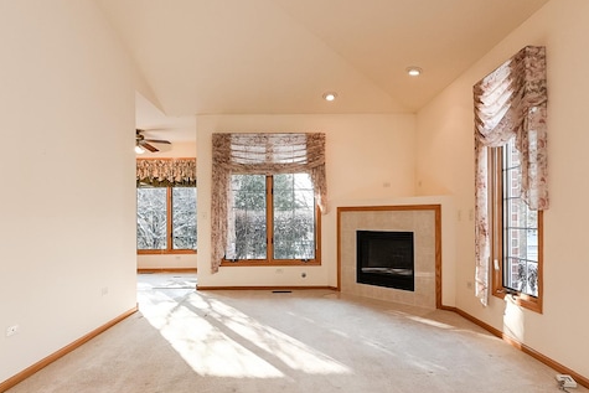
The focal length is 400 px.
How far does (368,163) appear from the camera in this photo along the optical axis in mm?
6477

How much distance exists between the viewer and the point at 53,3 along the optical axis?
3545 mm

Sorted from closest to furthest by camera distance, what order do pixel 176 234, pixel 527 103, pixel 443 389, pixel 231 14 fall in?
pixel 443 389, pixel 527 103, pixel 231 14, pixel 176 234

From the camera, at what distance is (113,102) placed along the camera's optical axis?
4615 mm

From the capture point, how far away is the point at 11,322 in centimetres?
283

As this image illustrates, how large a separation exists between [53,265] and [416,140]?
17.2ft

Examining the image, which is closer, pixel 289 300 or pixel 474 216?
pixel 474 216

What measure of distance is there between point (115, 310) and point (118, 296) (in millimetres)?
160

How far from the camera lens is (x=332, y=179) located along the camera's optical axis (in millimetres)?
6473

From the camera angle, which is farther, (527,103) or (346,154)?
(346,154)

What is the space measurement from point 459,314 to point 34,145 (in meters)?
4.76

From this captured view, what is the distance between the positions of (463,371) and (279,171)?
13.5 ft

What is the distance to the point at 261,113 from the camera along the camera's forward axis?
257 inches

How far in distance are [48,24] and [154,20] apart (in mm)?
1448

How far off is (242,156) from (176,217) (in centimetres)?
339

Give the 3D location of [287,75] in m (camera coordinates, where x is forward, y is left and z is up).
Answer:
(5.65, 0.10, 1.68)

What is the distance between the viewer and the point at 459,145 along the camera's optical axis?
4.89 metres

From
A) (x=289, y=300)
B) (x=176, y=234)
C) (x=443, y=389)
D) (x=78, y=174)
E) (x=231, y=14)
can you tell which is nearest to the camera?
(x=443, y=389)

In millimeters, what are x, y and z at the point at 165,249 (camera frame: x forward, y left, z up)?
(8935, 2893, -1204)

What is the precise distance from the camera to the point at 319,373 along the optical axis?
2969 mm

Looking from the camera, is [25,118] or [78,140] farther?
[78,140]

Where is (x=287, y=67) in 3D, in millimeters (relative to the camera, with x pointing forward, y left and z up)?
(5516, 101, 1742)

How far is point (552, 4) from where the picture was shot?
3230mm
